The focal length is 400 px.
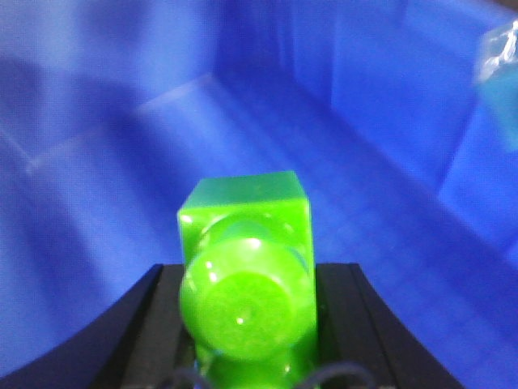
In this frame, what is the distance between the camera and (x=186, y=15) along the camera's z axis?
1.338 feet

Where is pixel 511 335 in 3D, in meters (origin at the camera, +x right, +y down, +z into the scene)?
(0.181, 0.109, 0.277)

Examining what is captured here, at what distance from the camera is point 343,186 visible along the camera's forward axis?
366 mm

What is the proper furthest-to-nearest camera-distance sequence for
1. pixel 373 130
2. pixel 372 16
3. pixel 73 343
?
pixel 373 130
pixel 372 16
pixel 73 343

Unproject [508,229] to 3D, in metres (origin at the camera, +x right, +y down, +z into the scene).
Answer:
(0.194, 0.039, 0.301)

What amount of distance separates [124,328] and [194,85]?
0.406 metres

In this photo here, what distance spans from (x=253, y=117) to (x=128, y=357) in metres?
0.368

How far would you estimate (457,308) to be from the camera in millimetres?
294

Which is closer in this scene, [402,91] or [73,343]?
[73,343]

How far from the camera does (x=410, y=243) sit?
0.326 m

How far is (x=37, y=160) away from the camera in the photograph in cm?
41.0

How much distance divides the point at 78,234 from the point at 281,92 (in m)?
0.254

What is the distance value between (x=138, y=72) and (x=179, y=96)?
0.051 m

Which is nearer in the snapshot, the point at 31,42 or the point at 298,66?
the point at 31,42

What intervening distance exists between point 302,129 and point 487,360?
0.251 meters

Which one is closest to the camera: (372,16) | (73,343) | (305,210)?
(73,343)

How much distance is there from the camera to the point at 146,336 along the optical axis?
84 mm

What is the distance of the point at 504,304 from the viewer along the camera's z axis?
292mm

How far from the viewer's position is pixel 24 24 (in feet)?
1.091

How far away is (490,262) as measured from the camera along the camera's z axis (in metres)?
0.314

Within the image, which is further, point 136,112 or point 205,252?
point 136,112

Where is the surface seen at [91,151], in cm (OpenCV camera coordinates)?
(-16.8, -2.7, 42.7)
